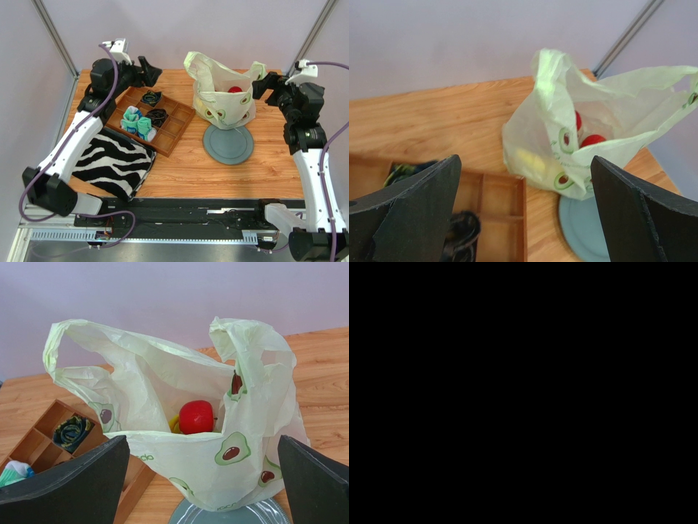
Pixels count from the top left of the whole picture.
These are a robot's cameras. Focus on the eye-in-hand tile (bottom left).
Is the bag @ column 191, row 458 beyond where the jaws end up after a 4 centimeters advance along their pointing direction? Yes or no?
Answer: yes
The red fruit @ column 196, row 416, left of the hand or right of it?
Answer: left
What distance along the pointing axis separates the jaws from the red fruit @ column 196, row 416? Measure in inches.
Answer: roughly 9.3 inches
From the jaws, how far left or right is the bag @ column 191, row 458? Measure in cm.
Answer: left: 1.5 centimeters
